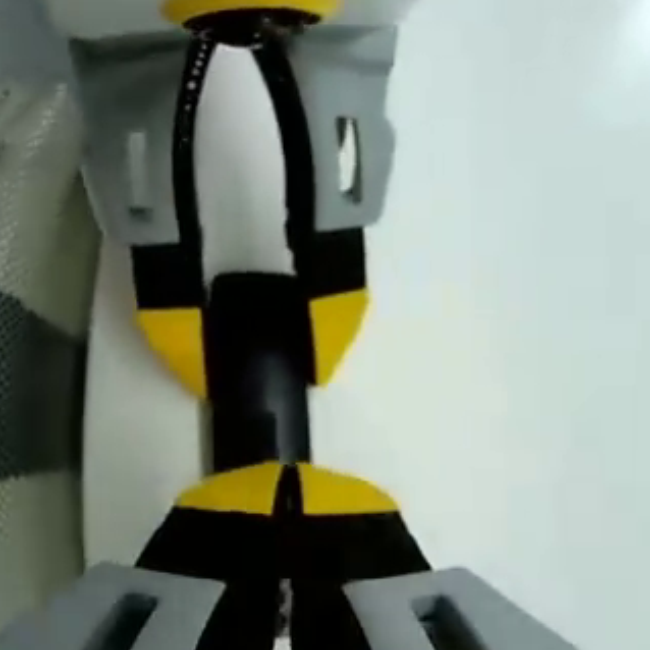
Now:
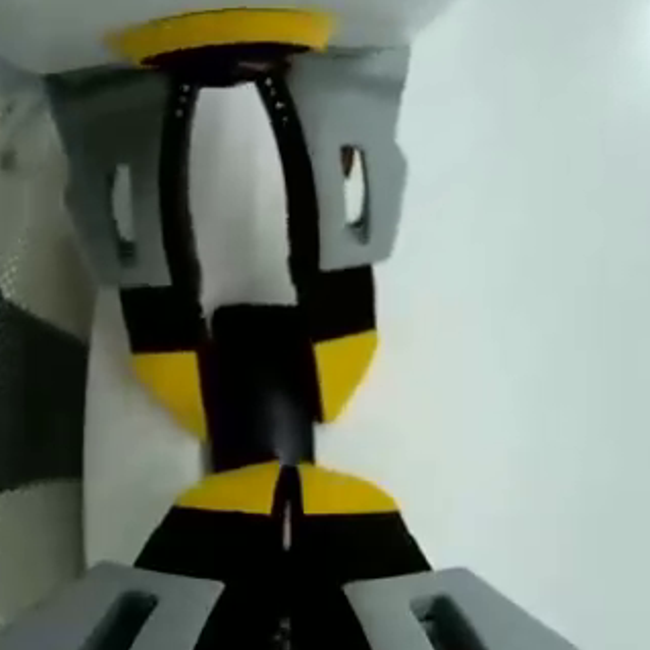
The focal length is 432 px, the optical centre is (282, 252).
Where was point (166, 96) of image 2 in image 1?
[175, 65]
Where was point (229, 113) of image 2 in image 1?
[226, 95]
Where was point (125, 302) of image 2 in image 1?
[136, 259]
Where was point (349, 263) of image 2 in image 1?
[342, 225]
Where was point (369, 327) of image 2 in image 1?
[361, 286]
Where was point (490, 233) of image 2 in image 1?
[475, 215]
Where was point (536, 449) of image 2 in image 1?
[524, 424]
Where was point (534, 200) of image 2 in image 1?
[519, 186]
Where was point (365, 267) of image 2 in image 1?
[357, 229]
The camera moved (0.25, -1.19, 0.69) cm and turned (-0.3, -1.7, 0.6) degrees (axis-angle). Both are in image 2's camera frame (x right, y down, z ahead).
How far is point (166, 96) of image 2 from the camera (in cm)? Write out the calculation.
In image 1: (175, 65)
Lens distortion: too large to triangulate
Estimated depth ≈ 9.6 cm
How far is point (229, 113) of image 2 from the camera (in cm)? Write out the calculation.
In image 1: (226, 95)
Lens distortion: too large to triangulate
Estimated depth ≈ 21.6 cm
